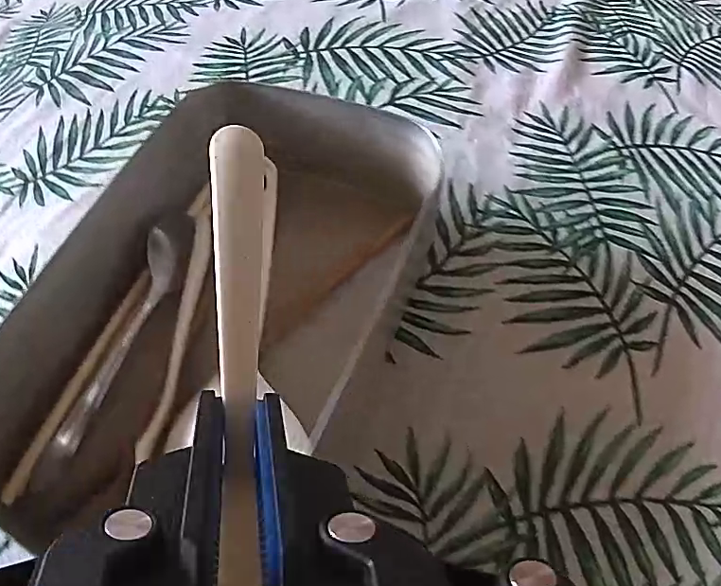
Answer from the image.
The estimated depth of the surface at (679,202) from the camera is 11.0in.
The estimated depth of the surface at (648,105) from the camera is 12.8in.
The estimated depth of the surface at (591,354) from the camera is 9.3in.
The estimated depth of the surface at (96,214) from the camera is 8.3in.
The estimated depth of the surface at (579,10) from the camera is 14.8in.
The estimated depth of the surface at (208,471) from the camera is 3.6in.
